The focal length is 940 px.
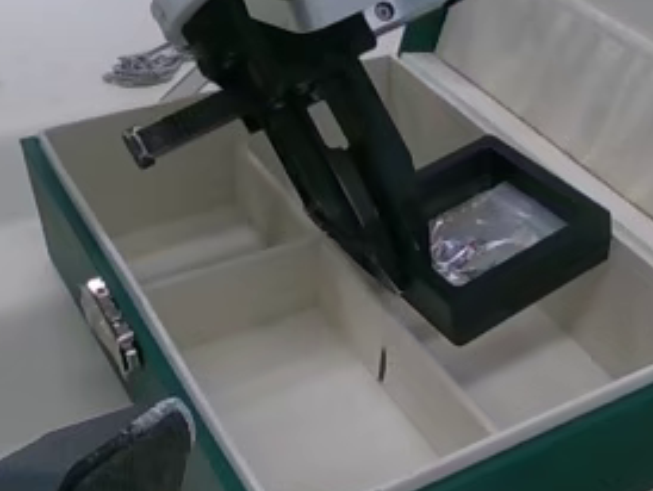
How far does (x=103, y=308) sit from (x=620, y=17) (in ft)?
0.698

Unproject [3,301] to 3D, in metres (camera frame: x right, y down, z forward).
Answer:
(-0.126, 0.023, 0.386)

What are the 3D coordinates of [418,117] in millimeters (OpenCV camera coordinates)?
(41, -55, 421)

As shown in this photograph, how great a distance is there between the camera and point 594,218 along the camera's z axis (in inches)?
12.39

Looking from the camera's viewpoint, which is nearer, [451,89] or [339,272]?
[339,272]

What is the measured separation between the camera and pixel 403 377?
32.2cm

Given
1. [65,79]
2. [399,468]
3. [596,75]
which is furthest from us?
[65,79]

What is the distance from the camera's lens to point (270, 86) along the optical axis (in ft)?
0.958

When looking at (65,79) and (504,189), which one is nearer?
(504,189)

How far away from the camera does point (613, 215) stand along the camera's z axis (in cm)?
33.8

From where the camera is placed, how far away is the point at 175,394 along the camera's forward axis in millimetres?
268

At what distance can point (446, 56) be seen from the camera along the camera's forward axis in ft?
1.421

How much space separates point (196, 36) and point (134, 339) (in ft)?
0.305

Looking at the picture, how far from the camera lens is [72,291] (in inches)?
14.96

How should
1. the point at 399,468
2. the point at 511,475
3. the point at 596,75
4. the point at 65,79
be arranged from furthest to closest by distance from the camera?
the point at 65,79, the point at 596,75, the point at 399,468, the point at 511,475

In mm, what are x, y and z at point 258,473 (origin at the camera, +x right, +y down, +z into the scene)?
(-22, 75, 306)

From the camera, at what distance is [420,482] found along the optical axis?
237 mm

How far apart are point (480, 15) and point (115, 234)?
18.1 centimetres

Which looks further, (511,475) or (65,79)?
(65,79)

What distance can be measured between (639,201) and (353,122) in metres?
0.118

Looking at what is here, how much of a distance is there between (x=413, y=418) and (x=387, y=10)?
0.138 meters

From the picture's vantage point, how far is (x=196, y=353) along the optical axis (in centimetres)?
35.1

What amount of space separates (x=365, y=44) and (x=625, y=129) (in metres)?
0.123
